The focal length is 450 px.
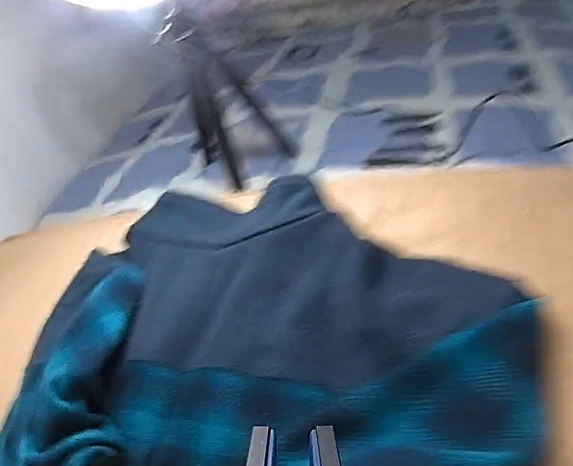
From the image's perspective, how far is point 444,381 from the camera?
0.715ft

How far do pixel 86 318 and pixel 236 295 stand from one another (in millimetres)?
118

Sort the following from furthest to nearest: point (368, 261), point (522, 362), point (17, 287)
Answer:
point (17, 287), point (368, 261), point (522, 362)

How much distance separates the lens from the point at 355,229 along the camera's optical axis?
1.050ft

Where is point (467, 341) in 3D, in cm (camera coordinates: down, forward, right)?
(5.6, 22.8, 9.8)

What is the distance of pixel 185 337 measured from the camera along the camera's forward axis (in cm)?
29.5

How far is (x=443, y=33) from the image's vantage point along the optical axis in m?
0.667

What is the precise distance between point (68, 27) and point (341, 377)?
0.824 m

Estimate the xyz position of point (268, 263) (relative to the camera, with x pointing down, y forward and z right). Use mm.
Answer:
(21, 320, -12)

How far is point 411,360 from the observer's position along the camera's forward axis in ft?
0.764

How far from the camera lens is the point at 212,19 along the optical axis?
0.895 m

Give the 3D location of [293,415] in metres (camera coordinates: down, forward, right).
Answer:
(0.097, 0.231, 0.004)

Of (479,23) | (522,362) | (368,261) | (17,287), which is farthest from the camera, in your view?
(479,23)

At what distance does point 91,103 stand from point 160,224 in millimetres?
535

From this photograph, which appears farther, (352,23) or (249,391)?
(352,23)

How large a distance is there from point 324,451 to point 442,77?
55.1 centimetres

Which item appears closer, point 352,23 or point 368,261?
point 368,261

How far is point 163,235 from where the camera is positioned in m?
0.394

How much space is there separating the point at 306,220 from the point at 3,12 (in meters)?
0.674

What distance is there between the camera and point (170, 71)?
1.013 m

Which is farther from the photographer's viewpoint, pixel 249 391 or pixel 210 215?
pixel 210 215

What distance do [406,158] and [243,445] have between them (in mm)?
308

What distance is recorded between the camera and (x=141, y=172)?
23.88 inches
